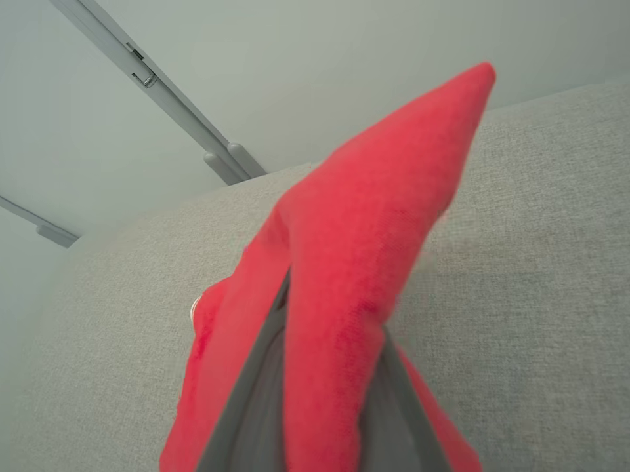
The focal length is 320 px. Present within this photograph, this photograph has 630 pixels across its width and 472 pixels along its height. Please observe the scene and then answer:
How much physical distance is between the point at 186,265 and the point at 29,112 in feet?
2.458

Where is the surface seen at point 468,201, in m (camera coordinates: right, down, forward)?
(0.095, -0.021, 0.201)

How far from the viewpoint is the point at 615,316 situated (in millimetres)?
141

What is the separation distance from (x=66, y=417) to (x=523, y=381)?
1.149 feet

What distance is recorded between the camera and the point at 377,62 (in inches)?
19.37

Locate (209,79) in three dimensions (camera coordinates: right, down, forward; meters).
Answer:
(-0.186, -0.278, 0.566)

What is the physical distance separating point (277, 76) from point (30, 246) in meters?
1.286

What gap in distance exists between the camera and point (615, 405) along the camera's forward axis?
127mm

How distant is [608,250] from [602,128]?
83 mm

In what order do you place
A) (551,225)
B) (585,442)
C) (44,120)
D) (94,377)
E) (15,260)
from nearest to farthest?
(585,442) < (551,225) < (94,377) < (44,120) < (15,260)

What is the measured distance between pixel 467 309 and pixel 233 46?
522 mm

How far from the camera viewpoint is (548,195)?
0.181 metres

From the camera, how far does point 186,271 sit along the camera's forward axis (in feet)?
0.963

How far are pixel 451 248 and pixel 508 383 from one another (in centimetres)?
7.5

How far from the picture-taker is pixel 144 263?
1.092ft

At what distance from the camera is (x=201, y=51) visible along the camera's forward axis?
1.711 feet

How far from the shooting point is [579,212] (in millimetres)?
169

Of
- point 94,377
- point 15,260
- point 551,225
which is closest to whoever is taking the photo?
point 551,225

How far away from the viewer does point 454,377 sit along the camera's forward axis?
0.159 m

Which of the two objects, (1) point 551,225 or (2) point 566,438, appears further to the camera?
(1) point 551,225

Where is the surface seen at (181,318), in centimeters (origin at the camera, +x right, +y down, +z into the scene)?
(-10.9, 6.8, 26.3)

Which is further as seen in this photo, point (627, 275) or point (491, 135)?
point (491, 135)

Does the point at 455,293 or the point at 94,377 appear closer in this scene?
the point at 455,293
